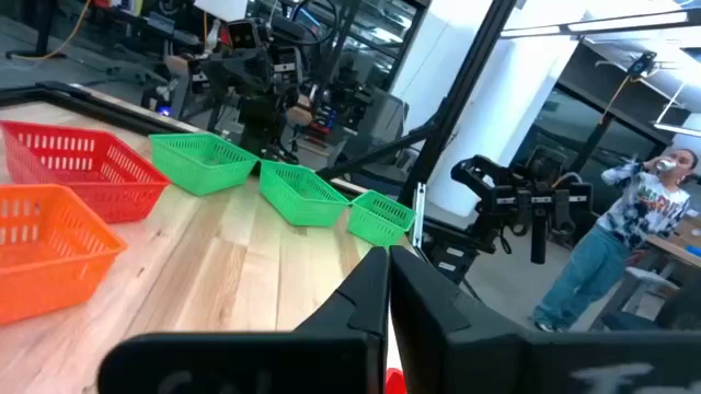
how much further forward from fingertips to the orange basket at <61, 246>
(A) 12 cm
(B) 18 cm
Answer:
(B) 18 cm
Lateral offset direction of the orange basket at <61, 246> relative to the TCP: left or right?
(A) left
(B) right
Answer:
(A) left
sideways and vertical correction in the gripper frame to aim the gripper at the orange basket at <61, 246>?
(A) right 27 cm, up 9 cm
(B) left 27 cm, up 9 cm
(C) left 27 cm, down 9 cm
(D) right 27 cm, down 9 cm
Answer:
(C) left 27 cm, down 9 cm
